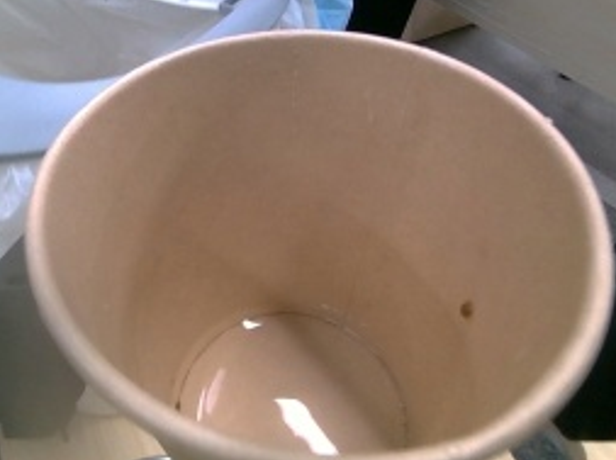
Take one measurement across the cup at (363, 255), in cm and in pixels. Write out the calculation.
Actual size ~ 6.8 cm
Endpoints: (28, 255), (609, 255)
Size in pixels = 609 - 28 = 581 px
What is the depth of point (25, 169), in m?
0.160
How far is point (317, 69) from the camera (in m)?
0.095
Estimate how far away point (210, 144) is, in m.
0.101
